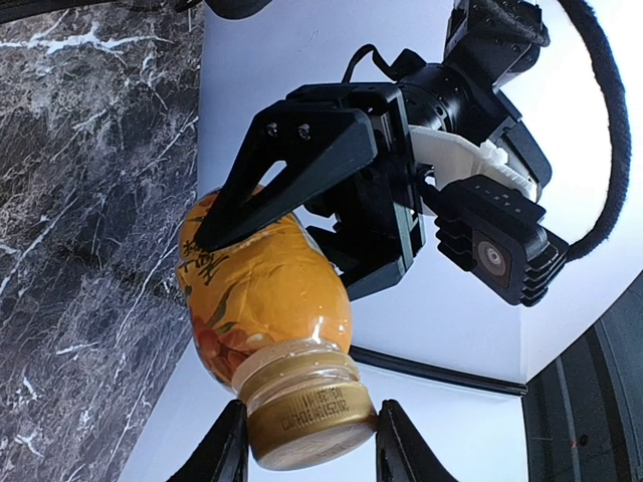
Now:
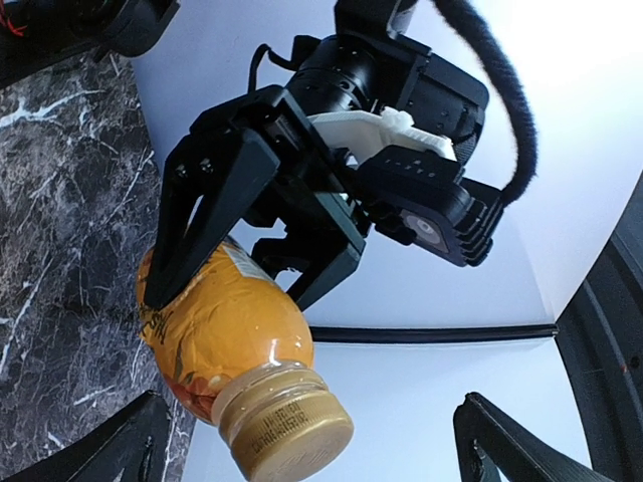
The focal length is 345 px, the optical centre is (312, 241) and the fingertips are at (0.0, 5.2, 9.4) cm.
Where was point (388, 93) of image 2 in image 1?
[470, 136]
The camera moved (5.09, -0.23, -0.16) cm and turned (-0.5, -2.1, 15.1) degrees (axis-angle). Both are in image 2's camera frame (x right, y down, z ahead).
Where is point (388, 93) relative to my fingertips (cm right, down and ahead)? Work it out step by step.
Same point in image 1: (470, 136)
Lens distortion: too large to triangulate
Depth ≈ 20.2 cm
Right of the camera ≈ 4.8 cm
Down from the camera ≈ -9.4 cm
Offset = (right, down, depth) − fingertips = (4.8, -9.4, 20.2) − (0.0, 5.2, 9.4) = (4.8, -14.6, 10.8) cm
Is that point where the fingertips would close? no
